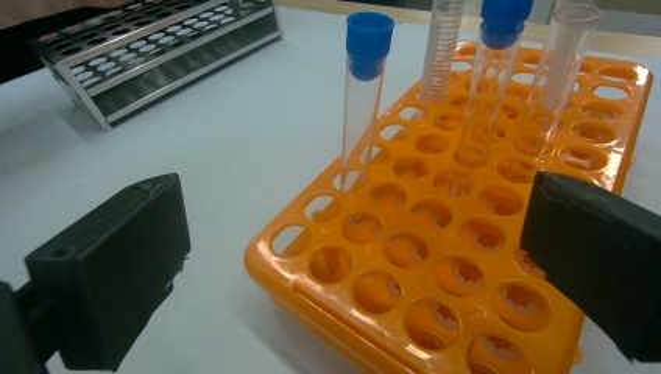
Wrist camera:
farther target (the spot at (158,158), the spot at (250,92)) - the spot at (250,92)
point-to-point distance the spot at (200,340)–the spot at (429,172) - 5.7 inches
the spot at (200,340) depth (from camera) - 6.9 inches
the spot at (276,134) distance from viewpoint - 11.6 inches
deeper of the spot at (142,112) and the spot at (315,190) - the spot at (142,112)
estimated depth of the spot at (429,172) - 6.7 inches
